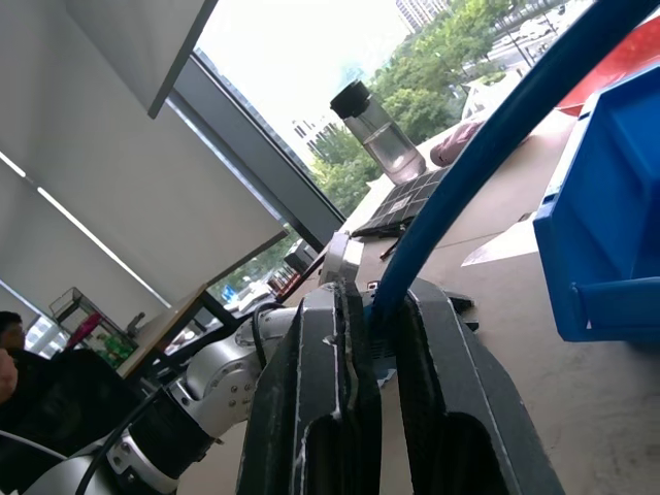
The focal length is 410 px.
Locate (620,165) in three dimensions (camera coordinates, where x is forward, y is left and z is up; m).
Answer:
(0.274, -0.201, 0.056)

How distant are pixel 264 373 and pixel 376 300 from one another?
0.090 ft

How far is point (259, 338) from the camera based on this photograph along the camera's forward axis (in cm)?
32.7

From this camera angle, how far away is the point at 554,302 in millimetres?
212

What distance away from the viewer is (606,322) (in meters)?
0.193

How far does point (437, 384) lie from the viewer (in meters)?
0.062

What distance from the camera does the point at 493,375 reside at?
65 millimetres

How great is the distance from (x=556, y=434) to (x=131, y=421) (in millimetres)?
291

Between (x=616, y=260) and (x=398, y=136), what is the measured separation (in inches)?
21.34

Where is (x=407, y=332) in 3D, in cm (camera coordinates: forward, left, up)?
(7.6, -1.5, -1.6)

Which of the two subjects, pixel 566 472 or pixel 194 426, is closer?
pixel 566 472

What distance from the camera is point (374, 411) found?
0.064m

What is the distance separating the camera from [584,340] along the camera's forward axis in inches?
7.94

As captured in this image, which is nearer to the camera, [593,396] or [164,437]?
[593,396]

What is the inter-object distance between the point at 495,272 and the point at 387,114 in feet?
1.491

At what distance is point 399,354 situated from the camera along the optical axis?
79 millimetres

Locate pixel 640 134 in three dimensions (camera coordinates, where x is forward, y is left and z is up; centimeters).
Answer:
(28.0, -22.0, 7.9)

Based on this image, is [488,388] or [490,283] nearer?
[488,388]

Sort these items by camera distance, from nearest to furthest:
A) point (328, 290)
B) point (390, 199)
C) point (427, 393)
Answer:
point (427, 393) < point (328, 290) < point (390, 199)

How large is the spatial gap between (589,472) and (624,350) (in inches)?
2.80

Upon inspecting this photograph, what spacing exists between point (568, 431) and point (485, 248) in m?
0.221

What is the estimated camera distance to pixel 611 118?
11.20 inches

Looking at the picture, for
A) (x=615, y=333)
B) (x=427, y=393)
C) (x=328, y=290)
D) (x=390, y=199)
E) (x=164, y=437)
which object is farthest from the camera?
(x=390, y=199)
